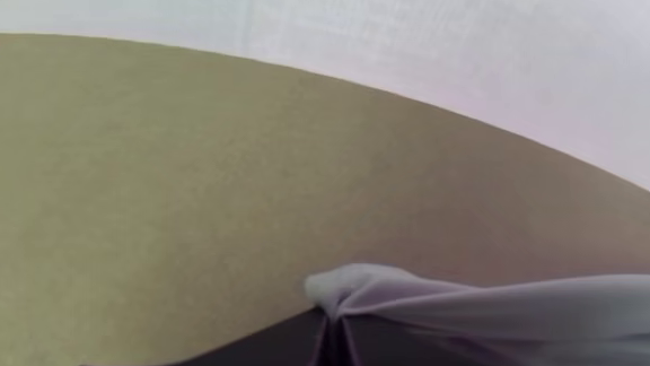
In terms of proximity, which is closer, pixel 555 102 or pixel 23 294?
pixel 23 294

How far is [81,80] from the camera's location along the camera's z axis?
0.189 meters

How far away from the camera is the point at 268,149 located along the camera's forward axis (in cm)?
18.4

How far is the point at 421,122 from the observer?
0.224 meters

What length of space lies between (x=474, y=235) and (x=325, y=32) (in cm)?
14.5

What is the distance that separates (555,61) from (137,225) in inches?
10.29

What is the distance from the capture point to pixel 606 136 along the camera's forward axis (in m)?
0.259

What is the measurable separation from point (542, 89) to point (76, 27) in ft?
1.071

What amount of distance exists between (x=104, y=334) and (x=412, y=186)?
0.152 meters

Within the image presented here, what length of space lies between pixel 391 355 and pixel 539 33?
229 millimetres

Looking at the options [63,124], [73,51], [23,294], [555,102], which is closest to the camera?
[23,294]

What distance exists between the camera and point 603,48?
0.203 metres

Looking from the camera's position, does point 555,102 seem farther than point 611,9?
Yes

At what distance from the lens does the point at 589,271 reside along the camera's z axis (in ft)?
0.600

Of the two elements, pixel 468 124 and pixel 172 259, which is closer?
pixel 172 259

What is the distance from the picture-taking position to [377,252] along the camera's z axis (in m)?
0.162

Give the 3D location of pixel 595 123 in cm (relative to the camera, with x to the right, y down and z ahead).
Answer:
(21.1, -5.1, 25.1)

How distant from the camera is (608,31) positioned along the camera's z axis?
193mm

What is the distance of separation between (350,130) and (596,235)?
16.9 centimetres

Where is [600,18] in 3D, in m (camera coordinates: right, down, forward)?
(0.175, -0.110, 0.188)

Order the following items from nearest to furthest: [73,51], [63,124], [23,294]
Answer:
[23,294]
[63,124]
[73,51]

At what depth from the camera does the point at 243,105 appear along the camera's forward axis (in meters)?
0.200

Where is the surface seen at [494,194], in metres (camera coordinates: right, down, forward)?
(0.093, 0.006, 0.201)
